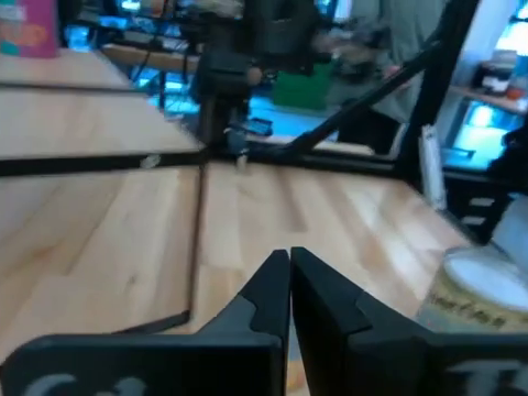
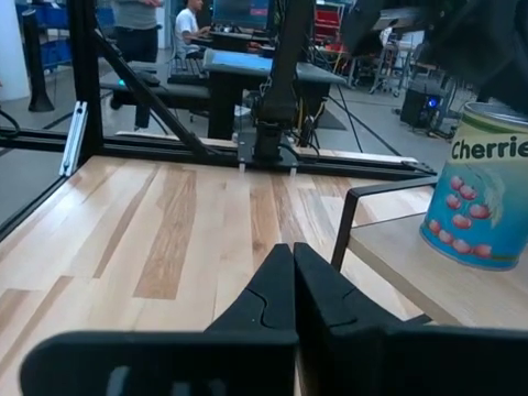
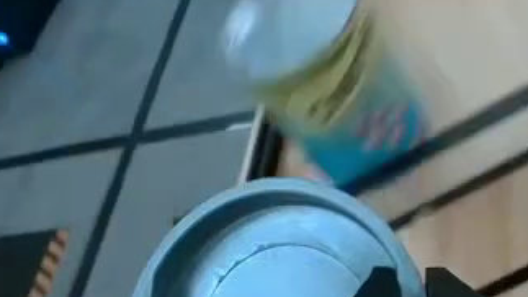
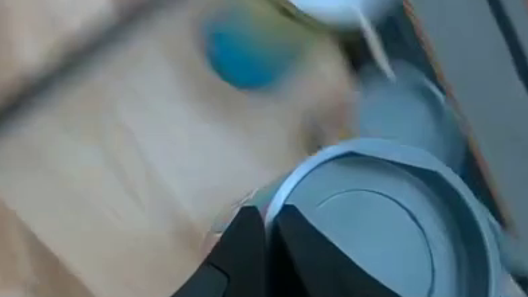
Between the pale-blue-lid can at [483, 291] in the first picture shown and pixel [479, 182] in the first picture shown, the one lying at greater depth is pixel [479, 182] in the first picture shown.
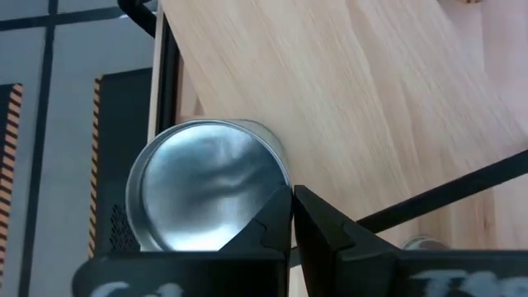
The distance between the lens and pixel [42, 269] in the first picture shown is 306 mm.
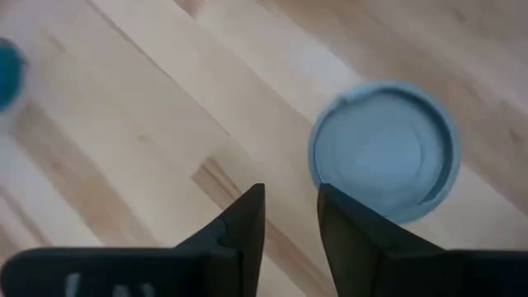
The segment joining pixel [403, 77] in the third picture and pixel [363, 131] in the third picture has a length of 36 mm.
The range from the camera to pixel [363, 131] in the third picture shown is 241 mm.
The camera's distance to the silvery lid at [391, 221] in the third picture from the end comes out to 124 mm.
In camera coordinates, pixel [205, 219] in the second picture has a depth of 542 mm.
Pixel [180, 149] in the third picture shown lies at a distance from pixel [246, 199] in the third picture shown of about 1955 mm.
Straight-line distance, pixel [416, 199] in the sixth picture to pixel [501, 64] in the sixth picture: 93 mm.
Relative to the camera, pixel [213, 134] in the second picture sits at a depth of 1185 mm.
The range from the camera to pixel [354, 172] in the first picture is 653 mm.
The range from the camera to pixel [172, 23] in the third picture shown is 2592 mm.
